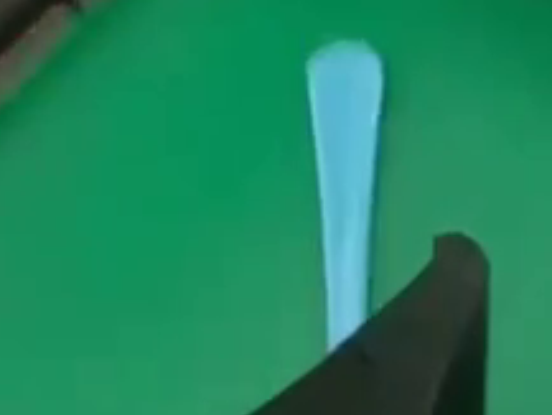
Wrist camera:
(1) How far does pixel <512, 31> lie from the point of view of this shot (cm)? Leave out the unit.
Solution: 24.2
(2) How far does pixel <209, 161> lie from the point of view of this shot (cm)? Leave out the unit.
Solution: 24.5
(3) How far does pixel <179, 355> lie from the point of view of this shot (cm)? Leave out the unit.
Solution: 22.4
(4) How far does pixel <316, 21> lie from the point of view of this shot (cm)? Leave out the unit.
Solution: 25.7
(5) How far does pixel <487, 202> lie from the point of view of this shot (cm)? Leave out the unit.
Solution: 22.2
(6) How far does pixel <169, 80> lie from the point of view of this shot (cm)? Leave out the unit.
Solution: 25.8
